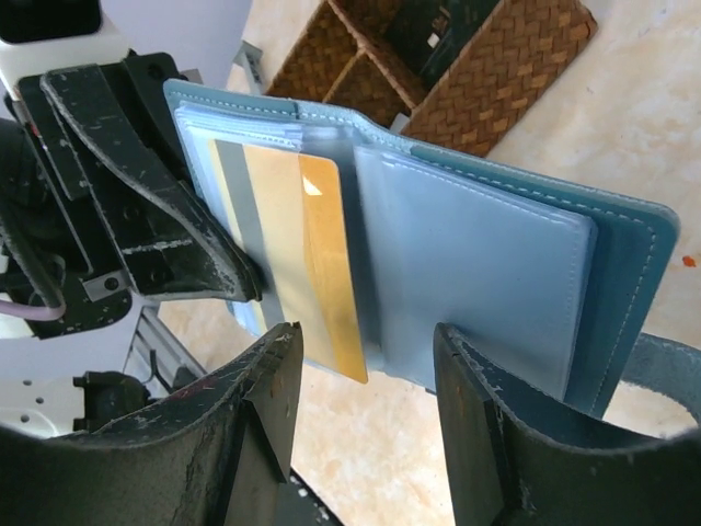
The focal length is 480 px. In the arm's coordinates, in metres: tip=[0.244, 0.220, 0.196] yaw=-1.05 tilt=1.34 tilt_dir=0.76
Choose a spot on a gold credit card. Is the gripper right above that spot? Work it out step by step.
Gold credit card: pixel (319, 258)
Spot straight below the gripper: (367, 332)
Error right in the image: about -0.001 m
Error up in the image: about 0.020 m
Image right, in the arm's axes = (cos(yaw), sin(yaw)) = (cos(-1.05), sin(-1.05)) = (0.498, -0.867)
Image up, in the arm's axes = (-sin(yaw), cos(yaw)) = (0.867, 0.498)
Move = error right * image right + error up * image up = -0.001 * (0.498, -0.867) + 0.020 * (0.867, 0.498) = (0.017, 0.011) m
Goal = tip + move = (0.244, 0.220) + (0.017, 0.011) = (0.261, 0.231) m
Length of the move = sqrt(0.017^2 + 0.011^2) = 0.02025 m
Lined up (within 0.02 m)? 0.02025 >= 0.02, so no
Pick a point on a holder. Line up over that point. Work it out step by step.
Holder: pixel (482, 247)
Spot straight below the gripper: (367, 332)
Error right in the image: about 0.048 m
Error up in the image: about 0.012 m
Image right, in the arm's axes = (cos(yaw), sin(yaw)) = (cos(-1.05), sin(-1.05)) = (0.498, -0.867)
Image up, in the arm's axes = (-sin(yaw), cos(yaw)) = (0.867, 0.498)
Move = error right * image right + error up * image up = 0.048 * (0.498, -0.867) + 0.012 * (0.867, 0.498) = (0.034, -0.036) m
Goal = tip + move = (0.244, 0.220) + (0.034, -0.036) = (0.278, 0.184) m
Length of the move = sqrt(0.034^2 + (-0.036)^2) = 0.050 m
Lined up before moving (within 0.02 m)? 0.050 >= 0.02, so no
